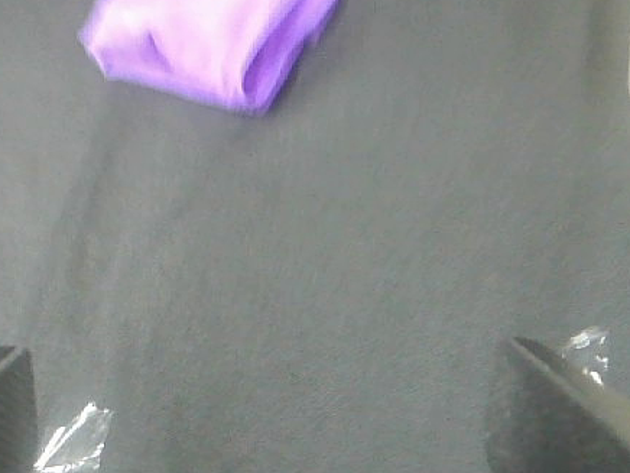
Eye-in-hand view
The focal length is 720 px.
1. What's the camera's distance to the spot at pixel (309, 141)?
approximately 55.0 centimeters
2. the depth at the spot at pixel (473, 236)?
approximately 50.6 centimeters
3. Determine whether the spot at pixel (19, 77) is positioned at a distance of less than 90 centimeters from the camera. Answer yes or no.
yes
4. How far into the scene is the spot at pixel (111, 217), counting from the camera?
approximately 54.2 centimeters
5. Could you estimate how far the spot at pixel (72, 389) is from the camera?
approximately 49.1 centimeters
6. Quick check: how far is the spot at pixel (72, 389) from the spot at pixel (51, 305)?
approximately 6.6 centimeters
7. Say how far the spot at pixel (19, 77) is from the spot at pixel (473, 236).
approximately 40.0 centimeters
